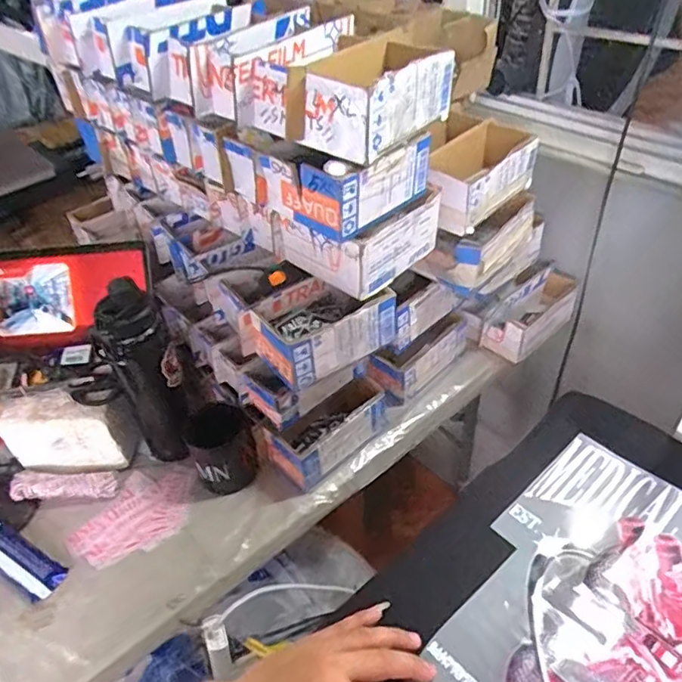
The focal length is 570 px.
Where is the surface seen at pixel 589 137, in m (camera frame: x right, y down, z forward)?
(0.395, -0.324, 0.911)

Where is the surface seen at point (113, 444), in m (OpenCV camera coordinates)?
(-0.315, 0.143, 0.793)

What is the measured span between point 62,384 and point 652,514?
0.735 metres

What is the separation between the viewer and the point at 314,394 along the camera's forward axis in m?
0.745

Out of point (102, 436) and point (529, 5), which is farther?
point (529, 5)

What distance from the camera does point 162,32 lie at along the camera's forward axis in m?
0.649

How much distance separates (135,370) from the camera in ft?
2.396

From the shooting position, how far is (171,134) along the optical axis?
75.0 cm

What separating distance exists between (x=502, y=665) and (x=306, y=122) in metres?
0.542

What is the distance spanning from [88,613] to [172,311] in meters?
0.405

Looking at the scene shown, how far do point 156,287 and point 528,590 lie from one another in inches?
26.26

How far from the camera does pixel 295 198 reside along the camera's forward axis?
63.4 centimetres

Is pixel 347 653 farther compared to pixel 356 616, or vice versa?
pixel 356 616

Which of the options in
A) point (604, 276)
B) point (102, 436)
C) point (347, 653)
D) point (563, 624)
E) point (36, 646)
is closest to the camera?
point (347, 653)

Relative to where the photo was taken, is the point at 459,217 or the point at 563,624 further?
the point at 459,217

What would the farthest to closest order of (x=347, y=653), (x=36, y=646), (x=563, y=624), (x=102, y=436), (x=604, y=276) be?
1. (x=604, y=276)
2. (x=102, y=436)
3. (x=36, y=646)
4. (x=563, y=624)
5. (x=347, y=653)

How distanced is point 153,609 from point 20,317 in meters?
0.482

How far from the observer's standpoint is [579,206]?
0.944 metres

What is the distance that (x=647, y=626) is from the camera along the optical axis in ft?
1.635

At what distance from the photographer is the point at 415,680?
462 millimetres

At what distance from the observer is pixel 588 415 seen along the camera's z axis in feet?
2.140

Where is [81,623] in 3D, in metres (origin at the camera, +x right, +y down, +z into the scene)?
(-0.302, 0.328, 0.666)

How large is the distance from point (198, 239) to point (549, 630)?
65.4cm
